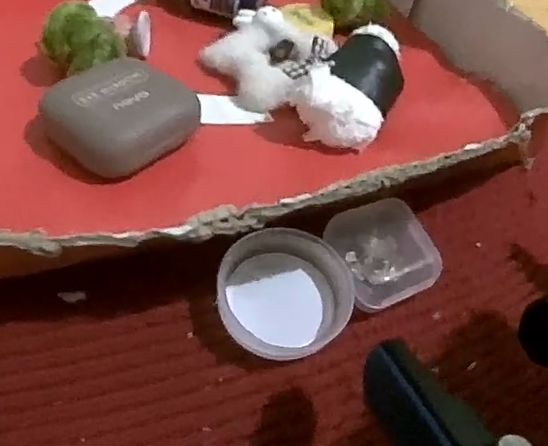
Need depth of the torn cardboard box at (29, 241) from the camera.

9.8cm

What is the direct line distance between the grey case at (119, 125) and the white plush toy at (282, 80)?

7.3cm

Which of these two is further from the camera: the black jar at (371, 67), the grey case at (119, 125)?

the black jar

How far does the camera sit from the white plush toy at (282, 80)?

19.3cm

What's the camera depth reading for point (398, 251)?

15.9cm

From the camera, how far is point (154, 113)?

15.8cm

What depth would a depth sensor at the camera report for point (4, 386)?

11.8cm

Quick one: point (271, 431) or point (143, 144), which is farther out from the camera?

point (143, 144)

